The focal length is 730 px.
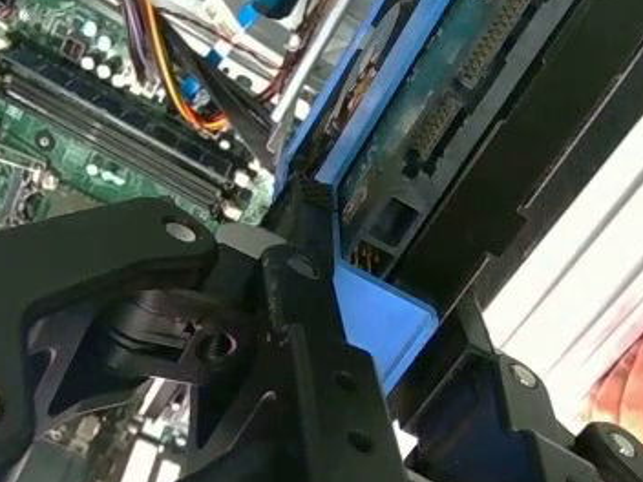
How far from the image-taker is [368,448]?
0.080 meters

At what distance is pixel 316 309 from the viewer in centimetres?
10.6

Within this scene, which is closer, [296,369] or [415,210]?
[296,369]

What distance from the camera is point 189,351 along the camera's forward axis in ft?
0.360

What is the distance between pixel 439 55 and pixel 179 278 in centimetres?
6.8

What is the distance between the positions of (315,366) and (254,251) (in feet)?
0.123

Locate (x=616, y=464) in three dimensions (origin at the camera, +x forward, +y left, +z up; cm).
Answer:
(11.0, -4.6, -3.5)

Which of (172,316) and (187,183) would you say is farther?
(187,183)

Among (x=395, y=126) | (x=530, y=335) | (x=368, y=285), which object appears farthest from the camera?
(x=530, y=335)

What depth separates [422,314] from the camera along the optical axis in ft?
0.418

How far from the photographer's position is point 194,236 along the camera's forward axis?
0.111 meters

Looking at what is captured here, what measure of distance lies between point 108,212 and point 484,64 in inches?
2.64

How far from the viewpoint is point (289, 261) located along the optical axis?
0.118 m

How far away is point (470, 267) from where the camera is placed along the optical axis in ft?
0.444

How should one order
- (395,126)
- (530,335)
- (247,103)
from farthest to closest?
(530,335) → (247,103) → (395,126)

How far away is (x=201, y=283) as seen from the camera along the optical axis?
0.111 meters

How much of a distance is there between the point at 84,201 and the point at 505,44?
347 mm

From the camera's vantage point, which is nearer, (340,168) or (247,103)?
(340,168)

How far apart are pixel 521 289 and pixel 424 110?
35.5 cm

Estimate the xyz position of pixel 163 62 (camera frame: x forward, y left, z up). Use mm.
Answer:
(344, 73, 82)

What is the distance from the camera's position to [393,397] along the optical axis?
0.134 m

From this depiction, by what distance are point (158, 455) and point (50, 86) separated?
0.253 m

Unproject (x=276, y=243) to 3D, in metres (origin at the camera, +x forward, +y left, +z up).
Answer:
(0.127, 0.008, -0.001)
